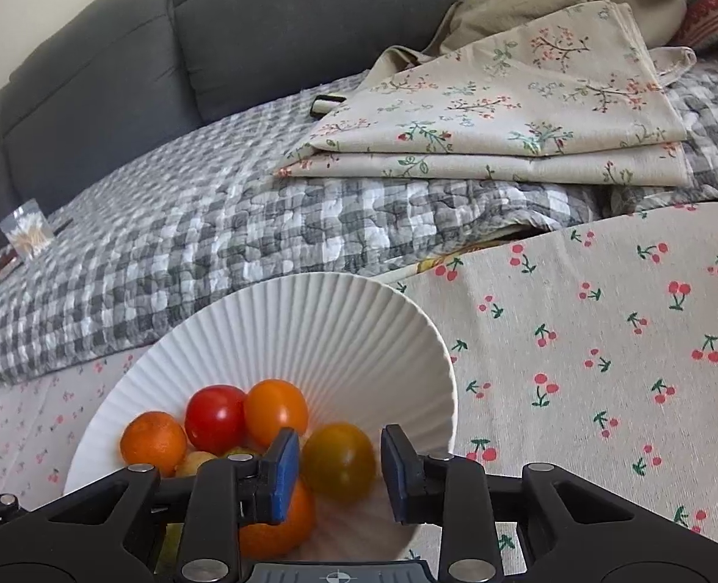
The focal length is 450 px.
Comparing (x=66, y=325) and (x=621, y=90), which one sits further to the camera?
(x=66, y=325)

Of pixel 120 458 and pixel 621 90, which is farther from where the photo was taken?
pixel 621 90

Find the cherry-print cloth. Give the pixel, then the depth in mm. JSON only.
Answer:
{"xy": [645, 370], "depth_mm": 172}

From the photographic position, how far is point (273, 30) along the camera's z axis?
657 mm

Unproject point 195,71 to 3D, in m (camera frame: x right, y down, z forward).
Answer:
(-0.299, -0.418, 0.745)

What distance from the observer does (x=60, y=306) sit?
383 millimetres

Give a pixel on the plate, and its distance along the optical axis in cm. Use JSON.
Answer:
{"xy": [303, 328], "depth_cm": 24.6}

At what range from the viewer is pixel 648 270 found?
0.663 ft

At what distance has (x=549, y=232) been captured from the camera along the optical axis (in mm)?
239

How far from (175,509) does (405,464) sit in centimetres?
5.3

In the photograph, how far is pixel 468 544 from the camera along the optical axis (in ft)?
0.202

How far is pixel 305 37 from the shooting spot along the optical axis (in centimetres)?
64.8

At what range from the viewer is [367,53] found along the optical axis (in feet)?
2.113

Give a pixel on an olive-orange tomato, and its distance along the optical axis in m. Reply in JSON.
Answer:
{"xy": [339, 460], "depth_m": 0.162}

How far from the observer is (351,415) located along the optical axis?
0.666ft

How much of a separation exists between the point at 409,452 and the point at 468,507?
35 mm

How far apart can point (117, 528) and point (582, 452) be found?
168 millimetres

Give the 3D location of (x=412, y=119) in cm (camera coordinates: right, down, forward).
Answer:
(3.9, -12.6, 31.6)

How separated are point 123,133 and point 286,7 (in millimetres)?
408

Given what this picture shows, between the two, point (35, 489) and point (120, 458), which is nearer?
point (120, 458)
